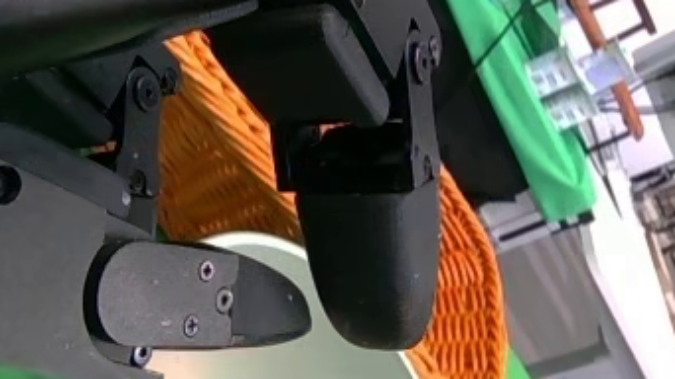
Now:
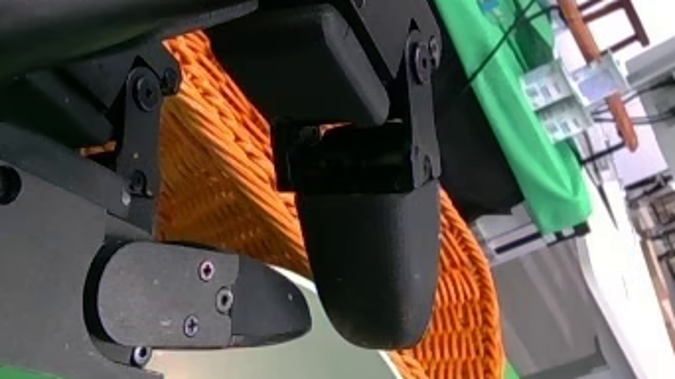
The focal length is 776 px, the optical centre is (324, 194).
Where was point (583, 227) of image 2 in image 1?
[587, 216]
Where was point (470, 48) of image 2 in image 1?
[476, 33]
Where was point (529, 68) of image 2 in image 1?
[535, 54]
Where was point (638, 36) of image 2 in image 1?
[645, 24]
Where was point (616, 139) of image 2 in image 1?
[622, 128]
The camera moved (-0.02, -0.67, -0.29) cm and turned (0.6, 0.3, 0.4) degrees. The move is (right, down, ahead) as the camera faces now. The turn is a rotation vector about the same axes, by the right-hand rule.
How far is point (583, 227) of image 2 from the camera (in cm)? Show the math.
Match in image 1: (587, 216)
Lens distortion: small
With the camera's turn undone = (587, 216) rotated by (-0.6, -0.3, -0.4) degrees = (583, 222)
Disparity in y = 222 - 227 = -5 px, too small to triangulate
Estimated depth ≈ 105.7 cm
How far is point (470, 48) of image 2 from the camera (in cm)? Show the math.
Match in image 1: (476, 33)
Lens distortion: small
With the camera's turn undone = (476, 33) rotated by (-0.6, -0.3, -0.4) degrees = (470, 41)
Disparity in y = 41 - 48 = -7 px, too small to triangulate
Estimated depth ≈ 95.4 cm
